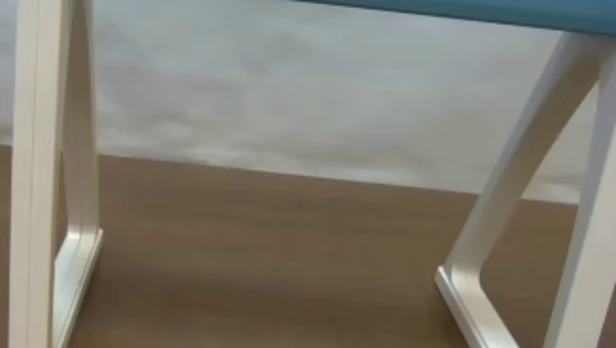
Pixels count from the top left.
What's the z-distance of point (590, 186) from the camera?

Roughly 327 mm from the viewpoint.

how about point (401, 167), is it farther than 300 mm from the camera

yes

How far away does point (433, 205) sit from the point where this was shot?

Its depth is about 631 mm.

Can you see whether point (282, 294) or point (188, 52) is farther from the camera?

Point (188, 52), it's more distant.

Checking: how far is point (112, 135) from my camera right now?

Close to 602 mm.

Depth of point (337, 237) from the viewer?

It's about 536 mm away.

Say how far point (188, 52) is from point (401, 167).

242 mm or so.

